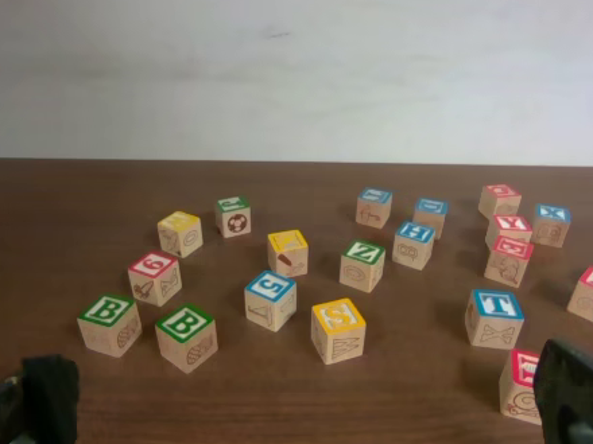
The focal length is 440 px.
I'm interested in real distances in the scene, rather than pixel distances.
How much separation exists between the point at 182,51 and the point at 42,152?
265 millimetres

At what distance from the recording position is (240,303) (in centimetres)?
36.7

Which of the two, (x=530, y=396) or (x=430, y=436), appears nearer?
(x=530, y=396)

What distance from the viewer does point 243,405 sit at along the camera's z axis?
283mm

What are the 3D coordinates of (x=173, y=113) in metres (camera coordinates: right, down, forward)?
(-0.169, -0.148, 0.595)

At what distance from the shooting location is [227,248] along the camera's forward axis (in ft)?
1.433

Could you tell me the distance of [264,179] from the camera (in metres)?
0.574

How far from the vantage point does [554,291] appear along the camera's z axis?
0.382m

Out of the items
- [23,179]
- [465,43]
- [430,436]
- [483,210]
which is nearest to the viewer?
[430,436]

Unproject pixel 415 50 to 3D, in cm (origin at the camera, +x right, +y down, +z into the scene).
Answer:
(14.9, -21.5, 54.5)

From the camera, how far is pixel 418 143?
1.995 ft

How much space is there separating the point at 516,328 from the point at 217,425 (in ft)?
0.712

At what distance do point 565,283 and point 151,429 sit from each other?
0.362 meters

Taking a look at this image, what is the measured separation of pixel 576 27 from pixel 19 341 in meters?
0.669

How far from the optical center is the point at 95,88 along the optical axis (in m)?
0.580

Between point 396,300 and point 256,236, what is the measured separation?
161 millimetres

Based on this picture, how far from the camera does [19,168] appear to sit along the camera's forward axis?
0.605m

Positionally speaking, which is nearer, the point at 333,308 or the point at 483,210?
the point at 333,308

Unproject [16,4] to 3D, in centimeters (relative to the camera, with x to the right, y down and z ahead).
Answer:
(-34.5, -26.8, 53.0)

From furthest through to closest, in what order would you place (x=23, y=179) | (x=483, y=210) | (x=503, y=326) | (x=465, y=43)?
(x=23, y=179), (x=465, y=43), (x=483, y=210), (x=503, y=326)

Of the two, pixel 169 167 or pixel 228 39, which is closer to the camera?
pixel 228 39

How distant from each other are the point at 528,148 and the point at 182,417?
564 millimetres

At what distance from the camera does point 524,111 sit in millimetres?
581
